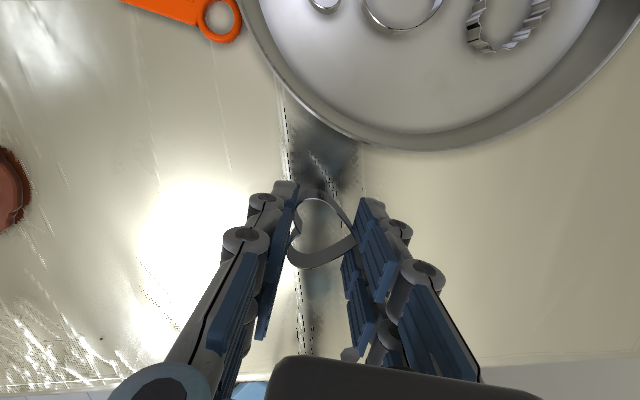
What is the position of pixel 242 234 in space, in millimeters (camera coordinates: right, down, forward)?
(-25, 11, 94)

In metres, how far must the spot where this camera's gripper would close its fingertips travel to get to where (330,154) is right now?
0.088

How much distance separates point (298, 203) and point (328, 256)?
3.8 centimetres

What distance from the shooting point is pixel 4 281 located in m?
0.258

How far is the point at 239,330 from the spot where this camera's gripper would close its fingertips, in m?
0.074

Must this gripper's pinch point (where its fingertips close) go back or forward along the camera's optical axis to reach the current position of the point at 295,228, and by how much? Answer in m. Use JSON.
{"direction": "forward", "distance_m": 0.021}

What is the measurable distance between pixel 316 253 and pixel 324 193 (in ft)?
0.127

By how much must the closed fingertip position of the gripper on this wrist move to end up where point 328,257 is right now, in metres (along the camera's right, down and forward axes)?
(0.004, 0.009, 0.018)

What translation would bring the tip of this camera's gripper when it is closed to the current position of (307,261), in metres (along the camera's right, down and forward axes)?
(-0.008, 0.012, 0.022)

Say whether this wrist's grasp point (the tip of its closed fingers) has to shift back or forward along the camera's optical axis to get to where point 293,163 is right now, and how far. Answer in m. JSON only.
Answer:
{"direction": "forward", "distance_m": 0.070}

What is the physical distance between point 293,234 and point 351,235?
0.111ft

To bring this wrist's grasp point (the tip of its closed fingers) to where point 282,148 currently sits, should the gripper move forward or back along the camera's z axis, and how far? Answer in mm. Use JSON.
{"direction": "forward", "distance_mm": 66}

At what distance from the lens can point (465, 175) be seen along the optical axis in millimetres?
220

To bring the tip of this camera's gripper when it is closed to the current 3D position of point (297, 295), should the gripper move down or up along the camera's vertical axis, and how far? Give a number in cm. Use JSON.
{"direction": "down", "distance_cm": 6.1}

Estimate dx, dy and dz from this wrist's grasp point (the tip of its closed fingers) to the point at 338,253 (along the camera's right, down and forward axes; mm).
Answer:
(10, 6, 16)

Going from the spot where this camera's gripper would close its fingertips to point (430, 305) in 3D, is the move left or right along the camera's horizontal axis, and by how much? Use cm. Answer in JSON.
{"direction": "right", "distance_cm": 3.1}

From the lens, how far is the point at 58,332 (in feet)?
0.914

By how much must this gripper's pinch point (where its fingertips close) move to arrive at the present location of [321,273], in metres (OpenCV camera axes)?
(0.001, 0.039, 0.105)

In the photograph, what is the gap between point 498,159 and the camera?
0.216m

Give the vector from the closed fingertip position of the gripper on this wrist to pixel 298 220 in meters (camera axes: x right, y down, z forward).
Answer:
(-0.013, -0.012, 0.016)
